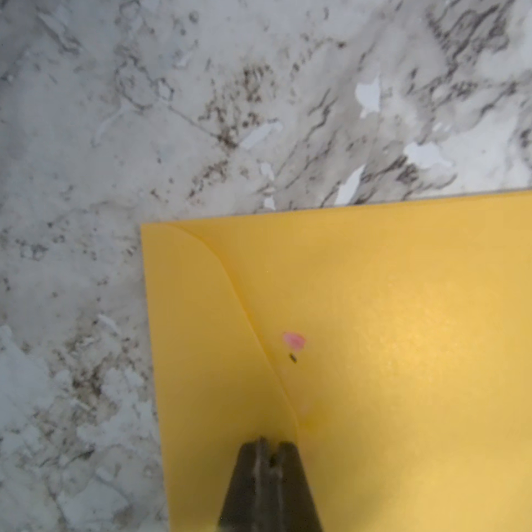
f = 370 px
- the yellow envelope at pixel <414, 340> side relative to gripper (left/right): Right
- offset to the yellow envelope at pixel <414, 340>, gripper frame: Right by 3.5 cm, up by 3.1 cm and forward by 0.6 cm
